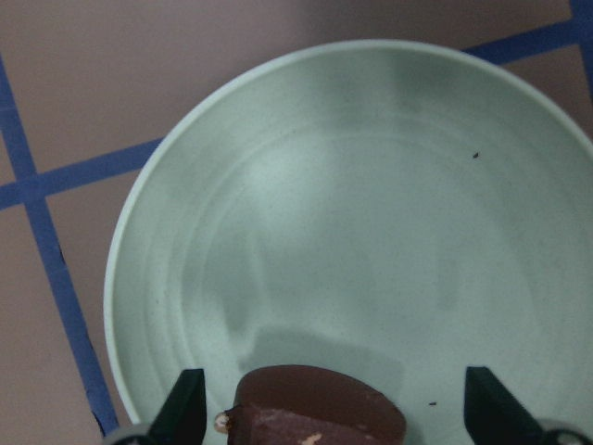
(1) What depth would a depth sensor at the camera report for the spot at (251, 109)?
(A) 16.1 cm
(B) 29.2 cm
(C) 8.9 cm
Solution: A
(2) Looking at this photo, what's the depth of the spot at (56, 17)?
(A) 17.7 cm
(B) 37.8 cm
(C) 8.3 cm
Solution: A
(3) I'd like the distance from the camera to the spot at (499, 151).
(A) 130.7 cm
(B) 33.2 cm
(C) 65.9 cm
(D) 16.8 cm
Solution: D
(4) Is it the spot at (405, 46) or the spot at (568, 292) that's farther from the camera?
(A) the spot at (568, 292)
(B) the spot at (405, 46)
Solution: A
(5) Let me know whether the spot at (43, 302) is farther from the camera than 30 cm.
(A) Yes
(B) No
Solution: B
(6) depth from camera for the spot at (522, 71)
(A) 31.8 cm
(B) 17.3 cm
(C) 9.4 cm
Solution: B
